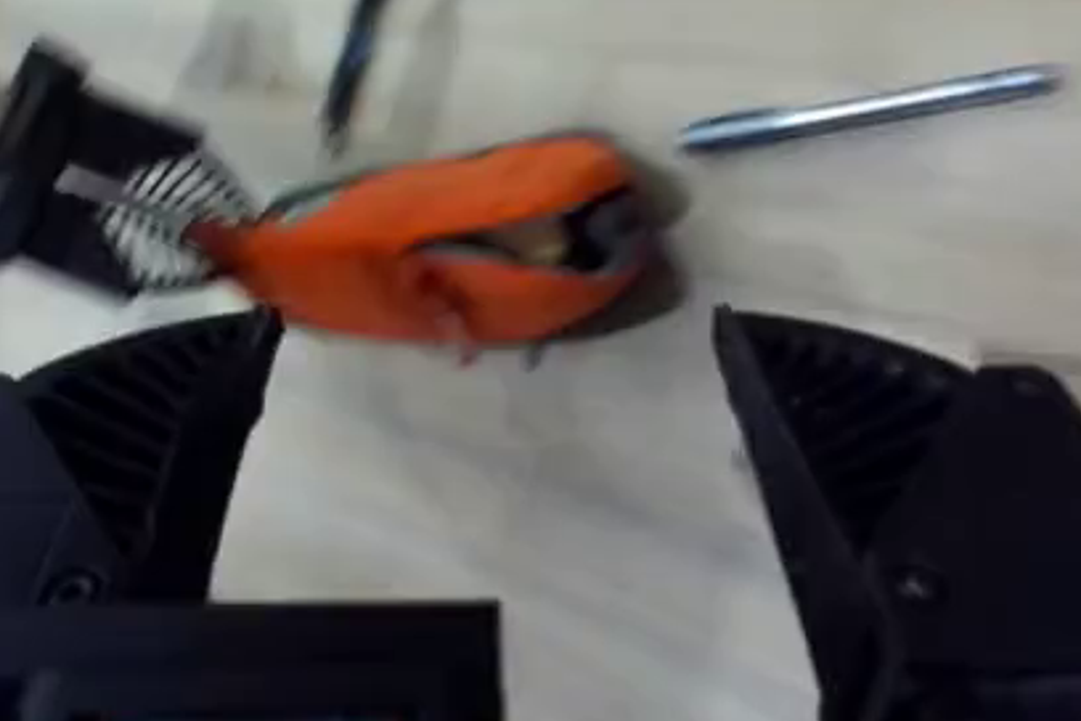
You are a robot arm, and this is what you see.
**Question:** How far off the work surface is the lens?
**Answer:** 40.1 cm

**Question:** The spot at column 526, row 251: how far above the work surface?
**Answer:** 5.5 cm

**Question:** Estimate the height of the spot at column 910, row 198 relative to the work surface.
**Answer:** 0.0 cm

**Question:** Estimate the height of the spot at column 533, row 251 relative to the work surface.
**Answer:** 5.3 cm

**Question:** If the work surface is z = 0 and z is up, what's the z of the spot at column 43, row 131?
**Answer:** 16.6 cm

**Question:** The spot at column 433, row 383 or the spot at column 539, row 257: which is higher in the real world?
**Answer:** the spot at column 539, row 257

